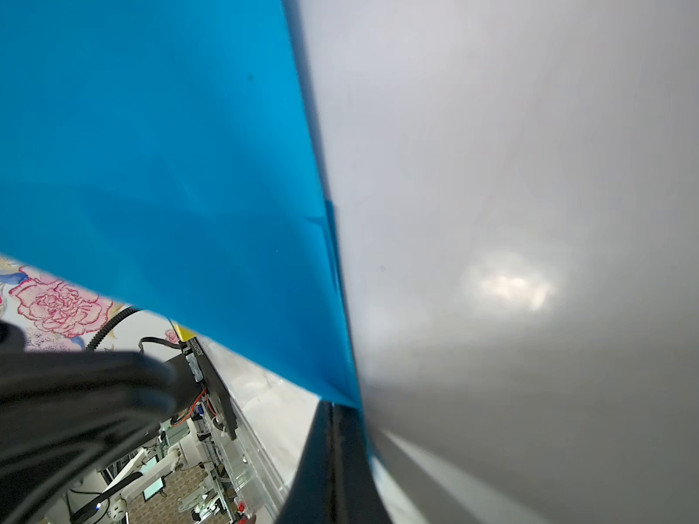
Camera distance of the surface at x=634, y=275?
3.3 centimeters
How far away does the surface at x=86, y=457 sit from the point where this was shot?
6.2 centimeters
Measured from the camera, is the surface at x=361, y=360 farther than the surface at x=420, y=112? Reply YES or NO.
YES
How far away does the surface at x=395, y=310 sit from the point where this was shot?
6.4 centimeters
What's the spatial distance between the surface at x=634, y=275 and the surface at x=673, y=500?
2.7 centimeters
